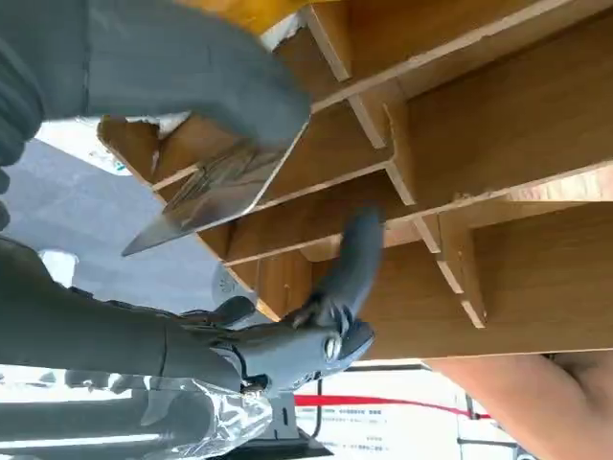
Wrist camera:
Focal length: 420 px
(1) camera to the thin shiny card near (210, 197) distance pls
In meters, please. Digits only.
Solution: 0.127
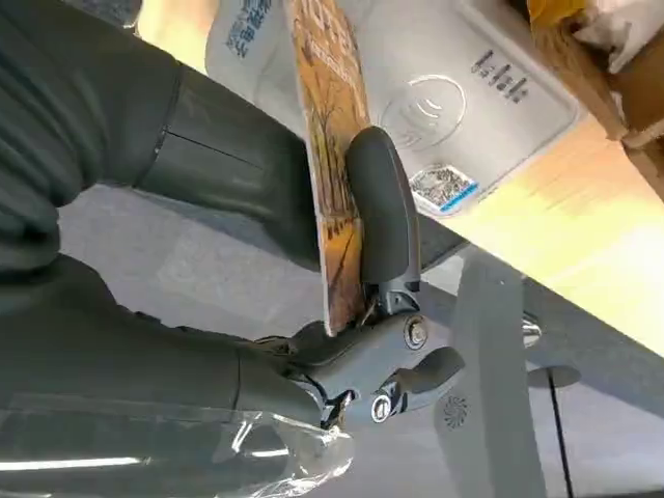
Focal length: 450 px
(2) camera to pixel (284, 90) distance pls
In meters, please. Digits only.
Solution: 0.169
